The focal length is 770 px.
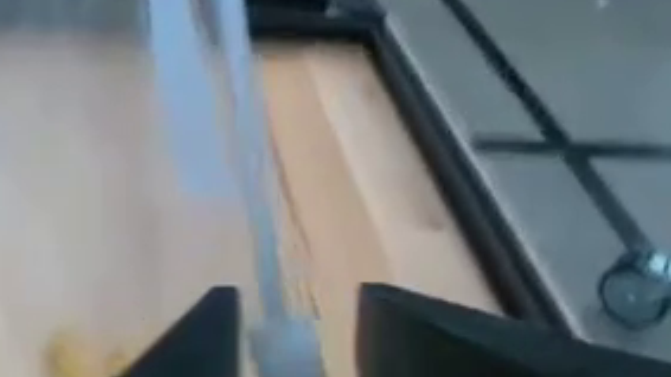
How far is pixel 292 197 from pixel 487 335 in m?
0.379

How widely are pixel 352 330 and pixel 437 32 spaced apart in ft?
6.711

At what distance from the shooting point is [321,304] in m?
0.397

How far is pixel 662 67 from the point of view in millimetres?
2480

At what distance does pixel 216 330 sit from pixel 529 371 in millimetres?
35

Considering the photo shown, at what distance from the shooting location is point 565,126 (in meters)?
2.063

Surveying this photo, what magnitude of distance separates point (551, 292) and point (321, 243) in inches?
4.84

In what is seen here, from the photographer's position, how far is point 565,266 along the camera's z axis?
1620 millimetres

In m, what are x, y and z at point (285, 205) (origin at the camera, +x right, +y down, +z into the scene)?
(-0.031, 0.010, 0.451)

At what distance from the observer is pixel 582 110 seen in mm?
2151

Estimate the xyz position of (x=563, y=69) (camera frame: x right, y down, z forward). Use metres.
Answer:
(0.641, -0.342, 2.320)

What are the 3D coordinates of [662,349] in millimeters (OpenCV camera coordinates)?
(586, 294, 1495)

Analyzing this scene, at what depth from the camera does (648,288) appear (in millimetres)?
1466

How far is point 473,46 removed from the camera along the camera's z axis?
2.320 metres

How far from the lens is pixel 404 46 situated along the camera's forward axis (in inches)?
23.58

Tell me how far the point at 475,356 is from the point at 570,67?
7.837ft

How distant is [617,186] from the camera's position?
1.893 meters
